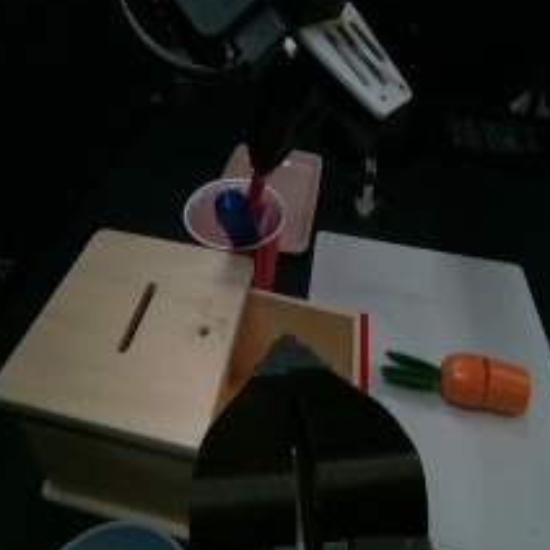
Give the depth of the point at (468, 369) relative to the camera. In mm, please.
402 millimeters.

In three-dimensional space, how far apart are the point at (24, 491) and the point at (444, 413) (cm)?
40.2 centimeters.

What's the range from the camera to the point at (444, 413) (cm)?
40.9 centimeters.

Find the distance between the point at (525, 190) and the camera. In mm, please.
684 millimeters.

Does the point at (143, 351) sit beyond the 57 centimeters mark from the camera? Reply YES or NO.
NO.

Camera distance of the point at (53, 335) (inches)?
11.5 inches.

